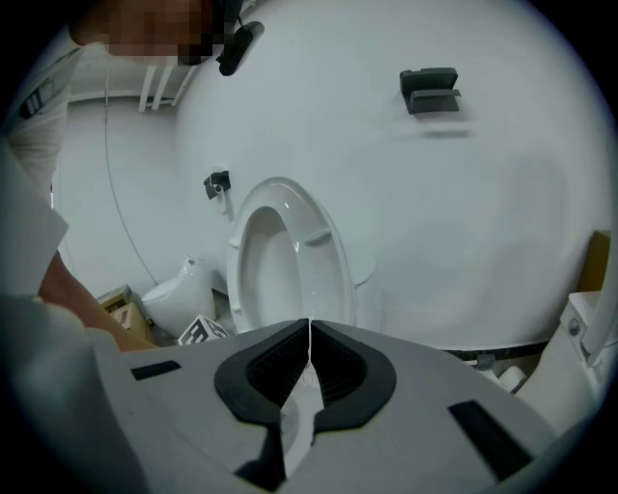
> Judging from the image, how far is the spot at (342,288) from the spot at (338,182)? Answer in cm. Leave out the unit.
38.7
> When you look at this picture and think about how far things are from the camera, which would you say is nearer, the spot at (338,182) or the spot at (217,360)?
spot at (217,360)
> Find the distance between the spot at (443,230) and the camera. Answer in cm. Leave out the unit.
35.9
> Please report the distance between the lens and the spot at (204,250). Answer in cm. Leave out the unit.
132.6
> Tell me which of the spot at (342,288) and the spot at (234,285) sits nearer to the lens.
spot at (342,288)
